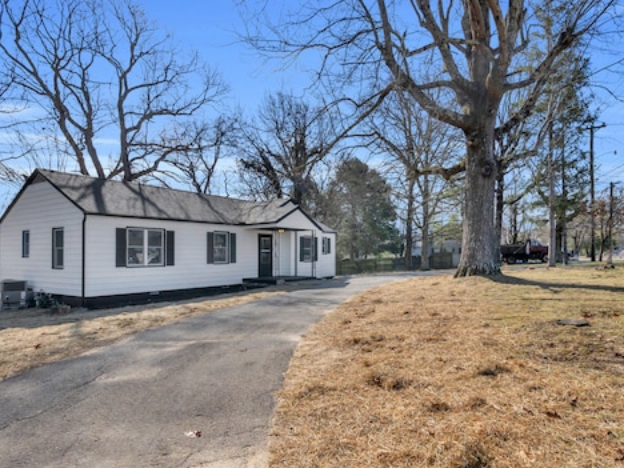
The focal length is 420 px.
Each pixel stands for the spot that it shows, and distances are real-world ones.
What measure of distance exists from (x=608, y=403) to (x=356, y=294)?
9.64 meters

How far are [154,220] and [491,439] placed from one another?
13531 mm

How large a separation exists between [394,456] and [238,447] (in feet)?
4.02

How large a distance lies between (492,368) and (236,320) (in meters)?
5.79

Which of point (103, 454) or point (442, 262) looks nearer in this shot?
point (103, 454)

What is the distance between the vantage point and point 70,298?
1334 cm

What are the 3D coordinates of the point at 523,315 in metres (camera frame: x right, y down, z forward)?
(3.20, 1.24, 6.18)

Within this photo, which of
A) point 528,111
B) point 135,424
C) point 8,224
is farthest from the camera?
point 8,224

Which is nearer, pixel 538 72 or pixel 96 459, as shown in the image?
pixel 96 459

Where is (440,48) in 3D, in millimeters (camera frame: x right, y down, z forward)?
(3141, -4477, 10290)

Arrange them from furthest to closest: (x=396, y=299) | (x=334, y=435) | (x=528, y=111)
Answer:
1. (x=528, y=111)
2. (x=396, y=299)
3. (x=334, y=435)

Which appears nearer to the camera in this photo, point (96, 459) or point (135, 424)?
point (96, 459)

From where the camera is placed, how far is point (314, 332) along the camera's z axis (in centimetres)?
716

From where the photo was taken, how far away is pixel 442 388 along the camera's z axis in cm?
377

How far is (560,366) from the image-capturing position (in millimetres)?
3977

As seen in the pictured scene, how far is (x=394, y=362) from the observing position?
187 inches

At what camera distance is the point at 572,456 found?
2.36 m

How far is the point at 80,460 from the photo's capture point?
3.14 metres

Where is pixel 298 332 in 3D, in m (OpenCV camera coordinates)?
(-0.23, 1.71, 7.30)

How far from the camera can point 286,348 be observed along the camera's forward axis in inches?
245

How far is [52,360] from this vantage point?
623cm

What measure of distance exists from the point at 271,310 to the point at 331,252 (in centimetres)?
1238

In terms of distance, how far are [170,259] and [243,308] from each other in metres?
5.60
